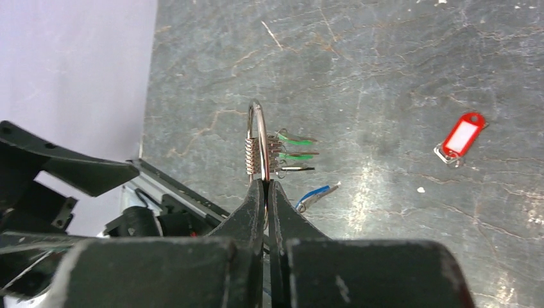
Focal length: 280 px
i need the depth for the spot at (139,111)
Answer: 28.2 inches
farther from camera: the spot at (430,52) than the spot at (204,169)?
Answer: no
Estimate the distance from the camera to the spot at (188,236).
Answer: 21.3 inches
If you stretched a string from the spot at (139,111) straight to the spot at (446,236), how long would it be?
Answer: 27.9 inches
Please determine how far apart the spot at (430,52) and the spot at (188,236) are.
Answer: 19.5 inches
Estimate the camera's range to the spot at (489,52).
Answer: 10.5 inches
